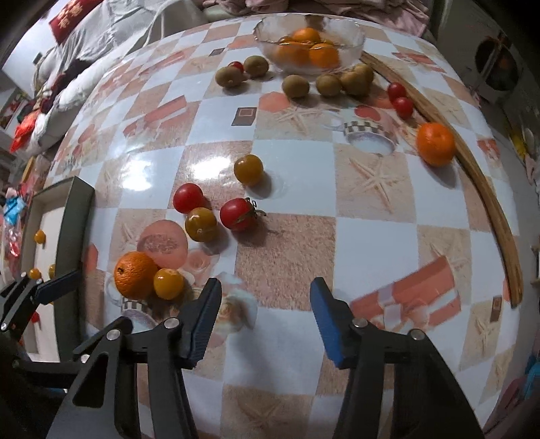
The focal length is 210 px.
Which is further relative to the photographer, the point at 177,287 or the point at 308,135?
the point at 308,135

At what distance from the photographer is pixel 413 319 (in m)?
0.11

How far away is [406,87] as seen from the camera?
0.15 meters

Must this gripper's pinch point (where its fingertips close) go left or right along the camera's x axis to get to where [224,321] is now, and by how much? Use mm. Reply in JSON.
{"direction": "left", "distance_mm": 29}

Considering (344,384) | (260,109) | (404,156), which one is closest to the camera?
(344,384)

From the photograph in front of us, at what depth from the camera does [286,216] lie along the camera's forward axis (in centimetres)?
14.2

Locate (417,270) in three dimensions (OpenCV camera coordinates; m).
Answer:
(0.109, 0.029, 0.118)

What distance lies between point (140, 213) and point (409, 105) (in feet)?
0.89

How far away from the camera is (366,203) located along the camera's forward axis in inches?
5.34

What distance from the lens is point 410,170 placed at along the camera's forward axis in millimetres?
136

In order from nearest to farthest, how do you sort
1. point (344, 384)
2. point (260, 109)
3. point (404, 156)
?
point (344, 384)
point (404, 156)
point (260, 109)

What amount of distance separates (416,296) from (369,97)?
0.19 meters

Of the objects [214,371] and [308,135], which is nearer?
[214,371]

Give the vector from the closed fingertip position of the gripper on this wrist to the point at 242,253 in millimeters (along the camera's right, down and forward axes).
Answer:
(-16, -21, 11)

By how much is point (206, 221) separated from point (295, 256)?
62mm

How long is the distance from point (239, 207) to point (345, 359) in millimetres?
102

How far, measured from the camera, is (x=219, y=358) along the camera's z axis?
0.407 feet

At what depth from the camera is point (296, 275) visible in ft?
0.43

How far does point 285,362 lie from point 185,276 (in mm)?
93

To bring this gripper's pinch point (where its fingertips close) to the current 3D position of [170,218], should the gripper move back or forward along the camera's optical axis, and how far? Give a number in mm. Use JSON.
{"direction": "forward", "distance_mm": 27}

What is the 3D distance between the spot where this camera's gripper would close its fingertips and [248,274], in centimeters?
1.6

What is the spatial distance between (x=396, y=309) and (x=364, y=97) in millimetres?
193

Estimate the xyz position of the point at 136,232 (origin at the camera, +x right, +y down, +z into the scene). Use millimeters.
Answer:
(-114, 2, 158)

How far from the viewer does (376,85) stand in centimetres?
16.3

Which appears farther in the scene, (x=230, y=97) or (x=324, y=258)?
(x=230, y=97)

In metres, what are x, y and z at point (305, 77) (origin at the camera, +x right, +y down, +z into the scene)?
(0.043, -0.162, 0.174)

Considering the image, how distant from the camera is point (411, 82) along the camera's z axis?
160 millimetres
